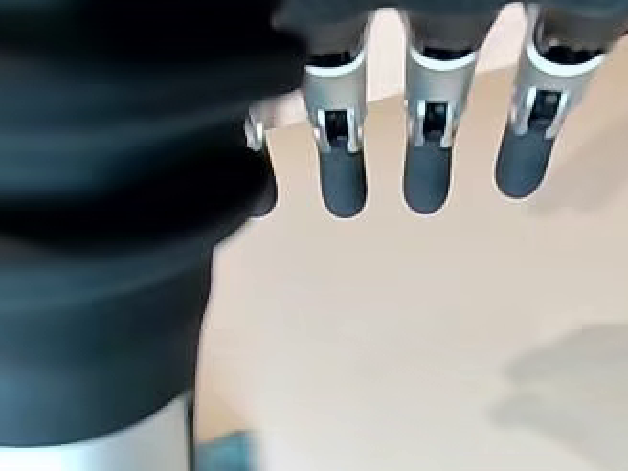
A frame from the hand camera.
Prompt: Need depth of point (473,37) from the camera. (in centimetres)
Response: 12.1

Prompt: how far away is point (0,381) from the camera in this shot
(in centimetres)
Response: 6.4

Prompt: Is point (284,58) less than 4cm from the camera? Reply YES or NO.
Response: NO

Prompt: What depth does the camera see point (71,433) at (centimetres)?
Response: 7.2

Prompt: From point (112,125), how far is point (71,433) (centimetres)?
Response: 4.0

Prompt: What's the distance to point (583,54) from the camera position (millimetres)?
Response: 123

